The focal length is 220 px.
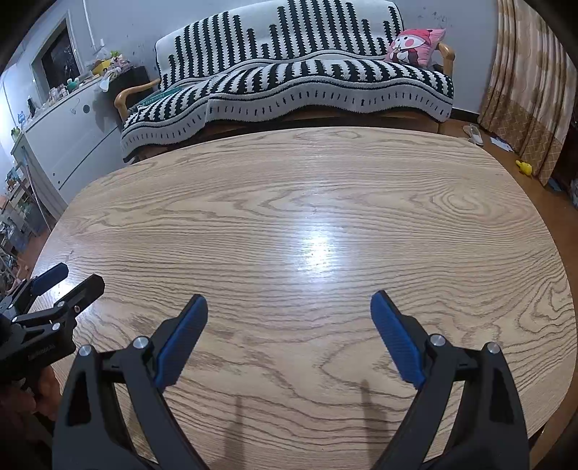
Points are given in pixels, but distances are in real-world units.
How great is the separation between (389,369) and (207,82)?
1.121 meters

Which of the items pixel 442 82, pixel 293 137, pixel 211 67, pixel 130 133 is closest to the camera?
pixel 293 137

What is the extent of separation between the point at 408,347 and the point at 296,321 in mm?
119

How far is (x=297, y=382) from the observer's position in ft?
0.474

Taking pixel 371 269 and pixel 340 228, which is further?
pixel 340 228

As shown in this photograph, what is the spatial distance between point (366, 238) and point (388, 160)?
156 millimetres

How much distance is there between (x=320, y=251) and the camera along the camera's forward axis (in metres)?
0.217

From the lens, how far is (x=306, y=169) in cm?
30.3

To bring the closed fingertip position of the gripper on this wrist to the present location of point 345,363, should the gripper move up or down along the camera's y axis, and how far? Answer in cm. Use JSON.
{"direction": "down", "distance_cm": 6.1}

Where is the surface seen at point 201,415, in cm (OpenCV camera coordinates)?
(-7.5, 14.9, 13.0)

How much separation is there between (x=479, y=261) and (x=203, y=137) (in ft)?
3.298

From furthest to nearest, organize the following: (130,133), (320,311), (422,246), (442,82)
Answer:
(130,133) > (442,82) > (422,246) > (320,311)

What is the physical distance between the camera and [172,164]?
38.9cm

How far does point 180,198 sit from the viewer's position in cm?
30.8

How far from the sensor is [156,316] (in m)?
0.193

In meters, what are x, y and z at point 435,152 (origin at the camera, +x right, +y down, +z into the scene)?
(0.250, -0.146, 0.300)

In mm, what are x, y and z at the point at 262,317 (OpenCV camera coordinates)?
(-24, 70, 183)

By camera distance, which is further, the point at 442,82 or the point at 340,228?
the point at 442,82

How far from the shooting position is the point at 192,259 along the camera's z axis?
9.16 inches

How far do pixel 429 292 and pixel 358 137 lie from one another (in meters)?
0.287

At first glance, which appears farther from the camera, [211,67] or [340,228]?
[211,67]

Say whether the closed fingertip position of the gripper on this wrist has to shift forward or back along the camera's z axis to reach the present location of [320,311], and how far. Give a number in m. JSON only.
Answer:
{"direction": "forward", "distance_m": 0.050}

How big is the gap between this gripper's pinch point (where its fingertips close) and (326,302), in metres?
0.065

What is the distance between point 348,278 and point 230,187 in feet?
0.678

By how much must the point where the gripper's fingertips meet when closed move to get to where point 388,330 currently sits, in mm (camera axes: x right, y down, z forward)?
(45, 7, -40)

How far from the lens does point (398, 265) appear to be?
0.193 meters

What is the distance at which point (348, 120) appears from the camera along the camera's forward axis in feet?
2.597
